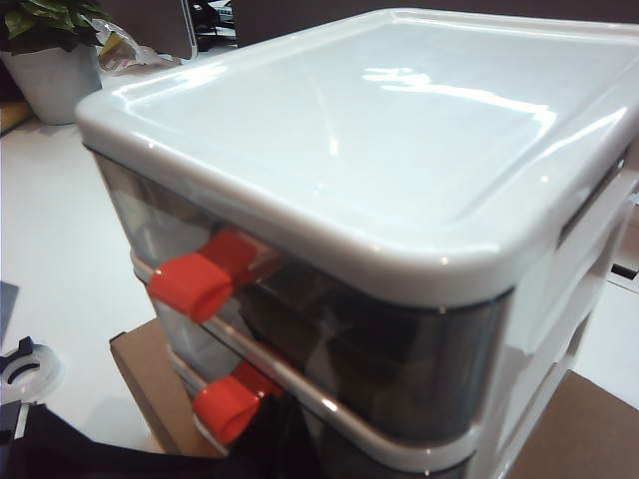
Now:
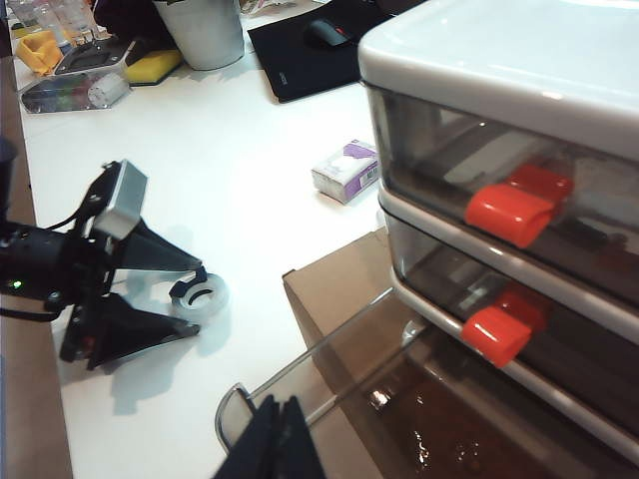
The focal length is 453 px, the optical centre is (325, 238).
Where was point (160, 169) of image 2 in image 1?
out of view
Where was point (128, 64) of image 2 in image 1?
out of view
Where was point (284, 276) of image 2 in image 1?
[111, 341]
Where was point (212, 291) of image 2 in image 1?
[38, 365]
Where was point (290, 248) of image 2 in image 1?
[137, 311]
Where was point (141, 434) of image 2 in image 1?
out of view
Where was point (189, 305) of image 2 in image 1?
[8, 384]
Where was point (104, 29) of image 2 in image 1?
out of view
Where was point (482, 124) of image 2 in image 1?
moved
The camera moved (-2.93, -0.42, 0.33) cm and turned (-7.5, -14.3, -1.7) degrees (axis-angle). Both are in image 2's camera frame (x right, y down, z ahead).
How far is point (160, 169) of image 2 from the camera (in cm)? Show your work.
Same point in image 1: out of view, so can't triangulate
Depth ≈ 62.4 cm
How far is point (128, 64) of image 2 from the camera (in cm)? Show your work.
Same point in image 1: out of view, so can't triangulate
Depth ≈ 89.2 cm
